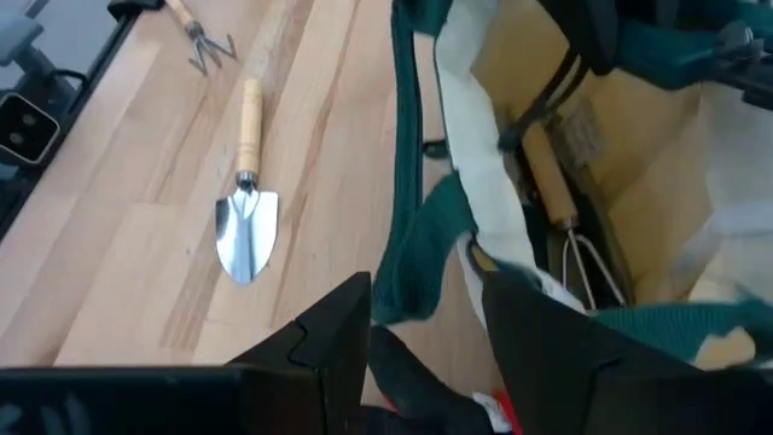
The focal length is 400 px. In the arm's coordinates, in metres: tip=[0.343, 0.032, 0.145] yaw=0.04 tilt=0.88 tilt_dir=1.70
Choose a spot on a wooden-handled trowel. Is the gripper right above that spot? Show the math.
Wooden-handled trowel: at (245, 210)
Spot straight below the gripper: (434, 371)
Error right in the picture ≈ -0.132 m
Error up in the picture ≈ 0.111 m
Picture right, in the arm's axes = (cos(yaw), sin(yaw)) = (cos(0.04), sin(0.04)) = (0.999, 0.040)
Picture up, in the arm's axes = (-sin(yaw), cos(yaw)) = (-0.040, 0.999)
Move = error right × picture right + error up × picture up = -0.132 × (0.999, 0.040) + 0.111 × (-0.040, 0.999) = (-0.136, 0.106) m
Goal = tip + move = (0.343, 0.032) + (-0.136, 0.106) = (0.207, 0.138) m
Distance to move = √((-0.136)² + 0.106²) = 0.172 m
Lined up (within 0.02 m)? 0.172 ≥ 0.02, so no
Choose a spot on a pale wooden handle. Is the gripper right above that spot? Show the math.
Pale wooden handle: at (248, 151)
Spot straight below the gripper: (434, 371)
Error right in the picture ≈ -0.132 m
Error up in the picture ≈ 0.155 m
Picture right, in the arm's axes = (cos(yaw), sin(yaw)) = (cos(0.04), sin(0.04)) = (0.999, 0.040)
Picture up, in the arm's axes = (-sin(yaw), cos(yaw)) = (-0.040, 0.999)
Move = error right × picture right + error up × picture up = -0.132 × (0.999, 0.040) + 0.155 × (-0.040, 0.999) = (-0.138, 0.150) m
Goal = tip + move = (0.343, 0.032) + (-0.138, 0.150) = (0.205, 0.182) m
Distance to move = √((-0.138)² + 0.150²) = 0.204 m
Lined up (within 0.02 m)? 0.204 ≥ 0.02, so no
